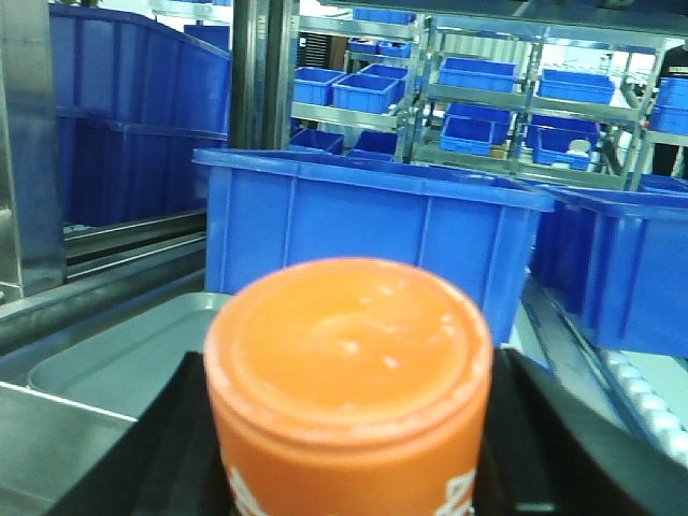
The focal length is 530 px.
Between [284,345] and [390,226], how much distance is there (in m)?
0.436

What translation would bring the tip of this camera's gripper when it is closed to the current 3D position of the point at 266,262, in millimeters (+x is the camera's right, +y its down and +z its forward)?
(-80, -7, 425)

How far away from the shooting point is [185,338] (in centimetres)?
48.7

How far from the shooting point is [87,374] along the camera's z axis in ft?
1.288

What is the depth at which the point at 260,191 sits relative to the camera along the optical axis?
52.9cm

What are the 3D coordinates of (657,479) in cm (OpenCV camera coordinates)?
(3.9, 3.0, 6.7)

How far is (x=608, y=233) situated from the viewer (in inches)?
23.27

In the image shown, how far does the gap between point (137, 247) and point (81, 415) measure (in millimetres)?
544

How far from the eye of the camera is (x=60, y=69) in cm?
80.5

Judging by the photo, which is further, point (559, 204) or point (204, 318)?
point (559, 204)

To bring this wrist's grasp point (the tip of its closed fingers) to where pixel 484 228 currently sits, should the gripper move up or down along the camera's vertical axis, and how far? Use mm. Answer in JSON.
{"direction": "up", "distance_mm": 41}

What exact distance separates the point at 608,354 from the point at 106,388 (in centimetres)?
49.6

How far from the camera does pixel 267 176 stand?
524 mm

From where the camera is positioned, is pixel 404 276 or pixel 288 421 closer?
pixel 288 421

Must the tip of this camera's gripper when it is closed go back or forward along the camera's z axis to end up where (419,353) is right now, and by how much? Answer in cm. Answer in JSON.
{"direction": "back", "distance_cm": 4.0}

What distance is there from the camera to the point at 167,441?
3.31 inches

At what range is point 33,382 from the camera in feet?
1.156

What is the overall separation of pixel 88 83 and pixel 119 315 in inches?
17.49

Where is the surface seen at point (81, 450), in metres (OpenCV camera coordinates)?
(-0.147, 0.118, 0.299)

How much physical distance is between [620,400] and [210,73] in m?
0.854

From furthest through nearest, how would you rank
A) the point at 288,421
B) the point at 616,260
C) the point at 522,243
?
the point at 616,260 → the point at 522,243 → the point at 288,421

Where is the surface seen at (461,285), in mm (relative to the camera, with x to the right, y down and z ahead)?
(114, 43, 514)

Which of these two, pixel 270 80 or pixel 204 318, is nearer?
pixel 204 318

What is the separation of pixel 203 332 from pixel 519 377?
0.444 m

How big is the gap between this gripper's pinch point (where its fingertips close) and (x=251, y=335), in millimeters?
42

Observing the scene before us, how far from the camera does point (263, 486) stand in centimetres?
7.1

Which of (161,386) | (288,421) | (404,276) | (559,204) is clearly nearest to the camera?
(288,421)
